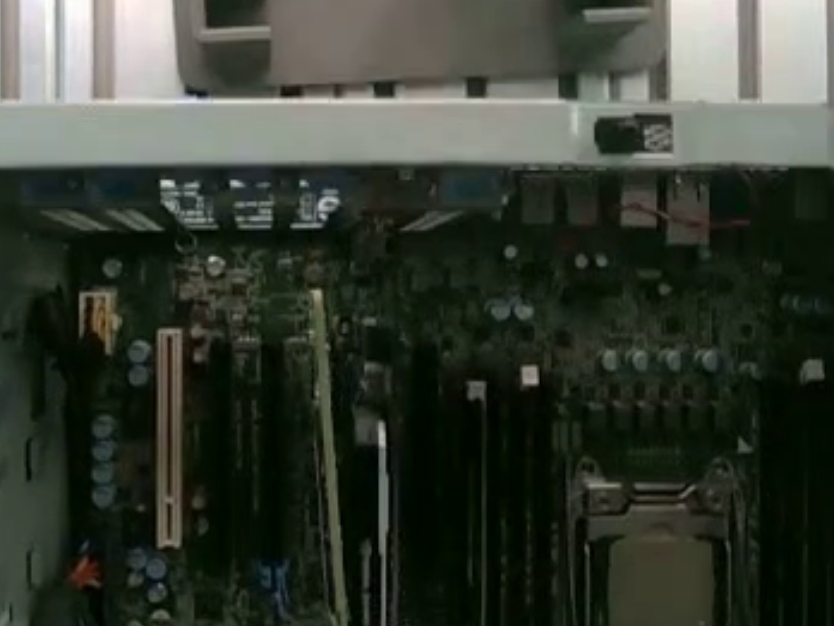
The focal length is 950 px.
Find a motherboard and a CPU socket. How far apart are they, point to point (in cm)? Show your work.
Motherboard: pixel (590, 524), depth ~ 38.3 cm
CPU socket: pixel (655, 560), depth ~ 38.3 cm
Offset across the image ~ 3.0 cm
Depth offset = 38.3 - 38.3 = 0.0 cm
Straight-line distance = sqrt(offset across the image**2 + depth offset**2) = sqrt(3.0**2 + 0.0**2) = 3.0 cm
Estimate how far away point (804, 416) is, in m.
0.39
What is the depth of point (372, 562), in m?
0.37
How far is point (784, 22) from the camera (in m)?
0.41
